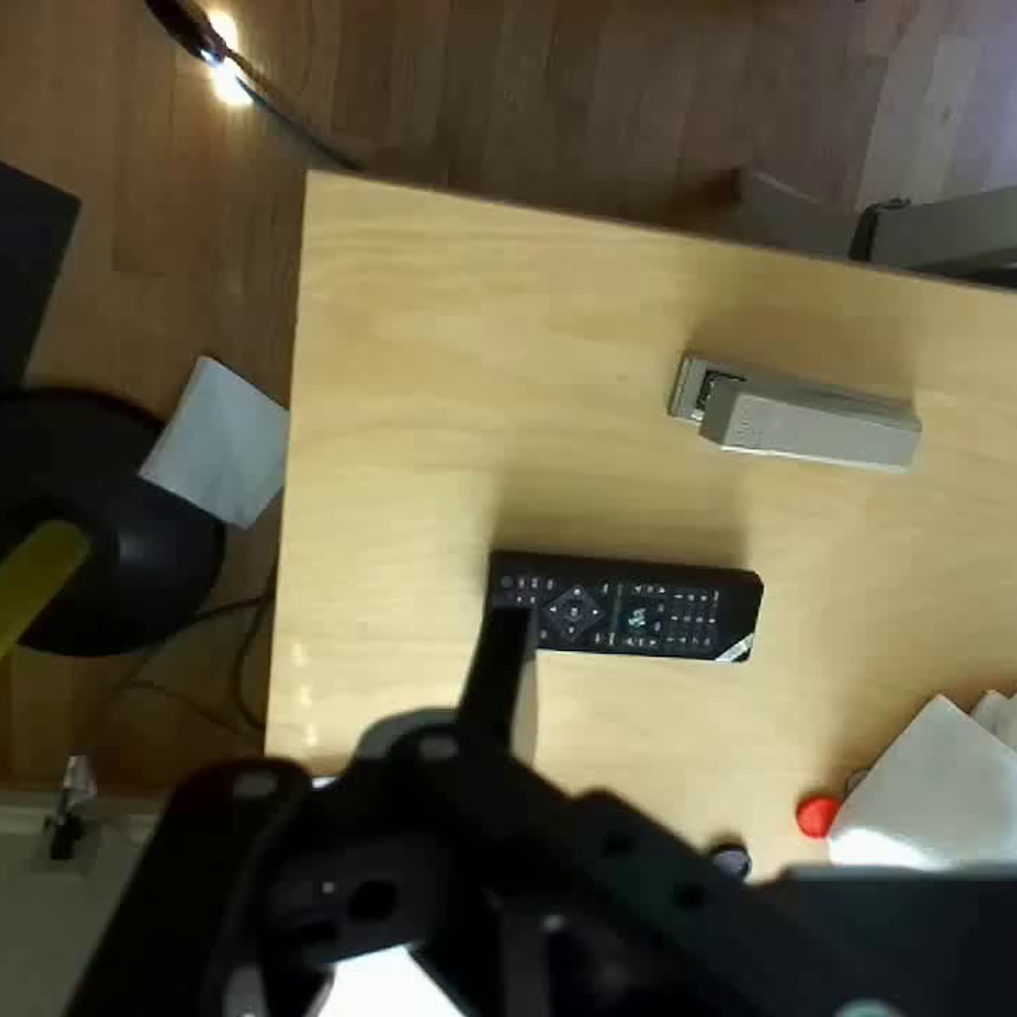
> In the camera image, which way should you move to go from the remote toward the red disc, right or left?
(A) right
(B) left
A
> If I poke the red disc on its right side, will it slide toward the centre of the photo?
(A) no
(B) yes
B
